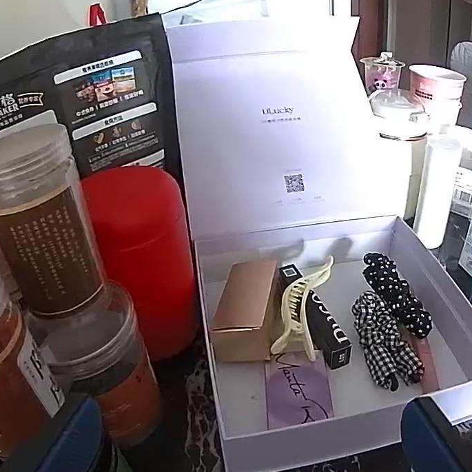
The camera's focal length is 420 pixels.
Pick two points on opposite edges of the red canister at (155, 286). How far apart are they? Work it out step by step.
Physical size ≈ 16.7 cm
Endpoints: (125, 166), (173, 354)
Apparent size = √((173 − 125)² + (354 − 166)²) = 194 px
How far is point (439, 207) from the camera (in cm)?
45.0
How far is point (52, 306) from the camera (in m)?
0.236
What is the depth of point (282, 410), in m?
0.308
